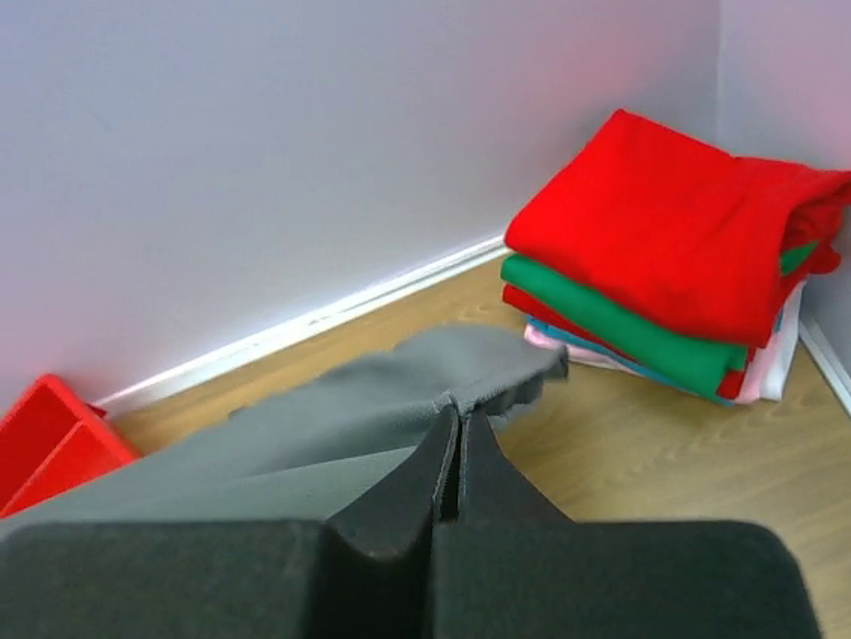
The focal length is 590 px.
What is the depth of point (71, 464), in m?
0.756
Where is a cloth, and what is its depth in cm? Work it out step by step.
Position in the image: (674, 225)
Edges: (539, 192), (833, 269)
Span in the image = sqrt((833 - 539)**2 + (269 - 192)**2) = 304 px
Actual span ~ 27.1 cm
Depth = focal length * actual span / span in the image = 590 * 27.1 / 304 = 52.6 cm
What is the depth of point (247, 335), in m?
0.763
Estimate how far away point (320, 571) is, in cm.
3.7
